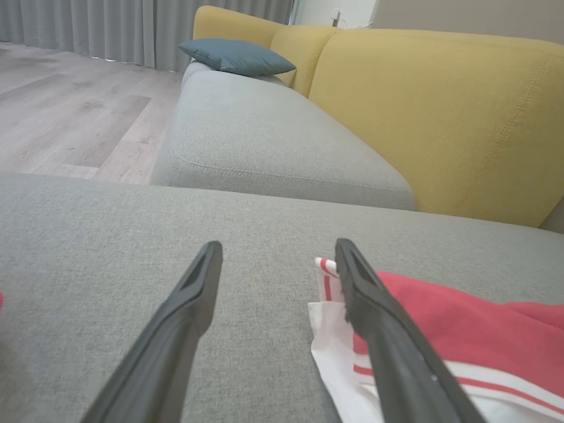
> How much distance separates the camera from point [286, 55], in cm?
192 centimetres
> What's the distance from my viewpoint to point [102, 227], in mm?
243 millimetres
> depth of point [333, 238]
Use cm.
30 centimetres
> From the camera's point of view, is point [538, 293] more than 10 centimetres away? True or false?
true
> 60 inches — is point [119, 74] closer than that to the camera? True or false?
false
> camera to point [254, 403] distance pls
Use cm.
15 centimetres
